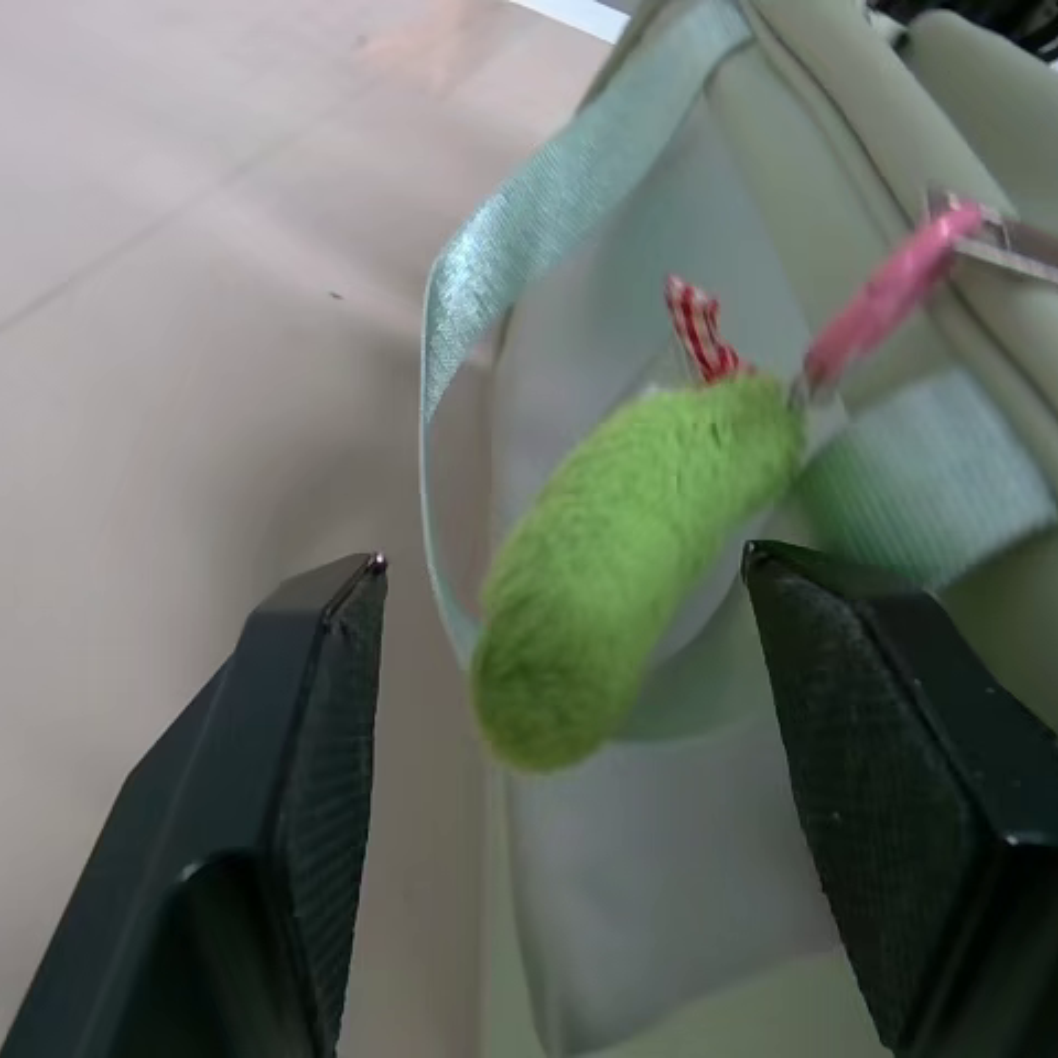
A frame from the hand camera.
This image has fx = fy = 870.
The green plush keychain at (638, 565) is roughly 1.9 cm across.
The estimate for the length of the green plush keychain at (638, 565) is 4.8 cm.
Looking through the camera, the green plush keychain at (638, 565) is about 8.2 cm away.
